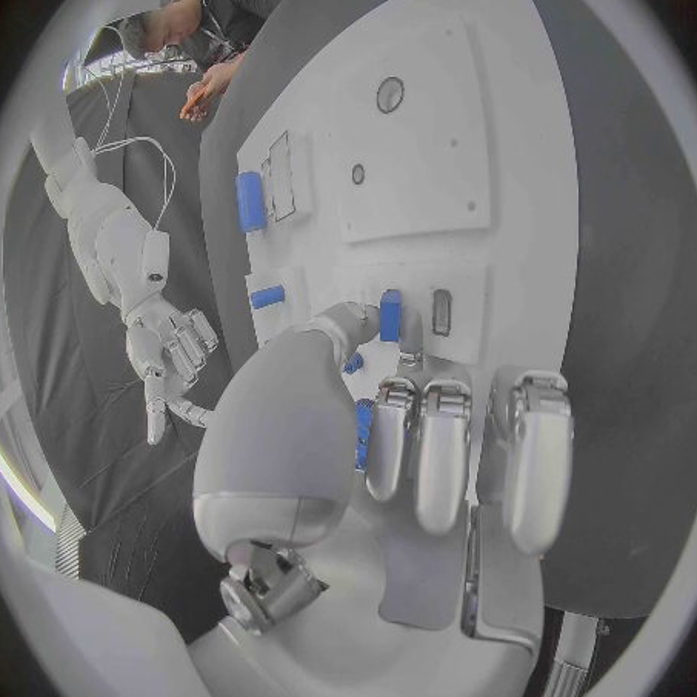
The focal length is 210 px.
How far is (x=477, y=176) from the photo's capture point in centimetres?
7.9

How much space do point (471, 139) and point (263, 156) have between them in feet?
0.791

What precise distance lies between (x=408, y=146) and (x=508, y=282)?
3.33 inches

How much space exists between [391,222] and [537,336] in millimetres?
103

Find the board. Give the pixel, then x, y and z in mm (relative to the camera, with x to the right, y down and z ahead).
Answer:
(434,137), at (46, -94, 87)

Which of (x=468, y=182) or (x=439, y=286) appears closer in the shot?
(x=468, y=182)

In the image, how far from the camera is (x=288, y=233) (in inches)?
8.48

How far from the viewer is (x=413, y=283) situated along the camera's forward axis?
0.126 metres

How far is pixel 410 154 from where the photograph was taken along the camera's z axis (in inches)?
3.93

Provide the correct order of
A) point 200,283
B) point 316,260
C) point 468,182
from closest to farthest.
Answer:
point 468,182 < point 316,260 < point 200,283

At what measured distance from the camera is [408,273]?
12.7 centimetres

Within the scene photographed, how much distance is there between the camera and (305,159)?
16.0 cm

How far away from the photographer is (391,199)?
0.384 ft

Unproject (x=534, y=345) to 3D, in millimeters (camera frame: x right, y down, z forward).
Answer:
(101, -2, 86)

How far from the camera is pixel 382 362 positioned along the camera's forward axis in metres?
0.175

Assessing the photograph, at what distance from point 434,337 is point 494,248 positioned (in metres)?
0.056

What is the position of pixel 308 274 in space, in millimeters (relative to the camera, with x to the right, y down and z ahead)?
(-42, -61, 209)
